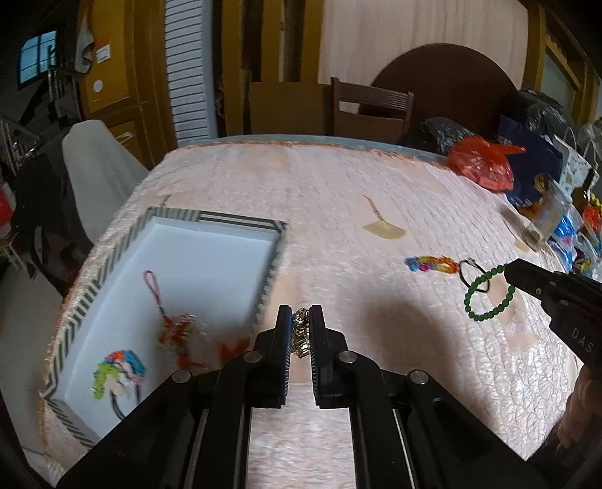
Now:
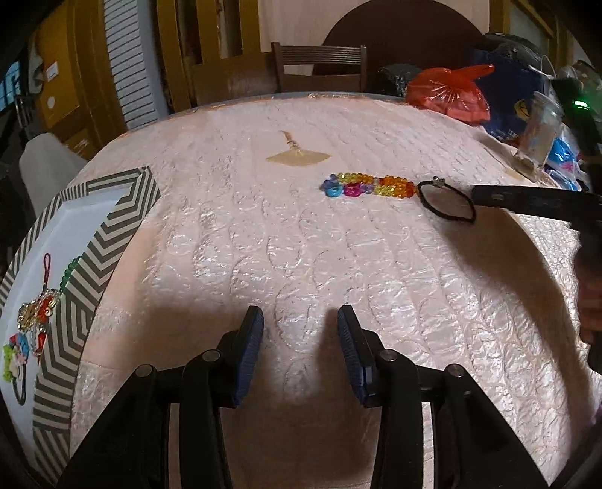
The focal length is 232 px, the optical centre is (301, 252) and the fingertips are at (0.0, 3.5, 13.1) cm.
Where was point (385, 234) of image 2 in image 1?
[441, 300]
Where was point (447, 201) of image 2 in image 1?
[475, 276]
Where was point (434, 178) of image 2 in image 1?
[468, 258]
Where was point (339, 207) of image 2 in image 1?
[417, 279]
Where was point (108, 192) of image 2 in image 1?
[229, 228]
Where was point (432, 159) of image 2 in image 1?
[467, 238]
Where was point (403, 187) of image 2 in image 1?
[451, 266]
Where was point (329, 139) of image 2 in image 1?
[401, 212]
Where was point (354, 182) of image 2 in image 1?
[425, 262]
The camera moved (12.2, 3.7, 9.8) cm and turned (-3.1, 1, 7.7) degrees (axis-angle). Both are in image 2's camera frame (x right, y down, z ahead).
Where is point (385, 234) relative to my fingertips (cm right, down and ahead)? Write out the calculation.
Same point in image 1: (441, 300)
Lens distortion: too large to triangulate
Depth ≈ 16.8 cm
Right of the camera ≈ 6.4 cm
Down from the camera ≈ -1.4 cm
Offset = (right, down, depth) − fingertips = (6.4, -1.4, 16.8) − (0.0, 3.5, 13.1) = (6.4, -4.9, 3.7) cm
Between the fingers? no
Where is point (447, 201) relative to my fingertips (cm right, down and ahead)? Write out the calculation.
Same point in image 1: (475, 276)
Lens distortion: too large to triangulate
Depth ≈ 19.7 cm
Right of the camera ≈ 14.8 cm
Down from the camera ≈ -5.2 cm
Offset = (right, down, depth) − fingertips = (14.8, -5.2, 19.7) − (0.0, 3.5, 13.1) = (14.8, -8.7, 6.6) cm
Between the fingers? no
